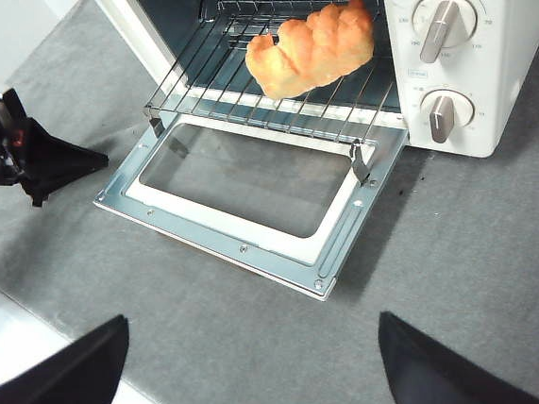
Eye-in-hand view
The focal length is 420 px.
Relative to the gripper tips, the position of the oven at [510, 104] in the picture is higher.
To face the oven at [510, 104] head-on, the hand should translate 19cm right and 4cm up.
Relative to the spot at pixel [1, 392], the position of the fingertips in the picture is higher.
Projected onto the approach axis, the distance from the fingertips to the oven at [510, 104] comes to 23cm.
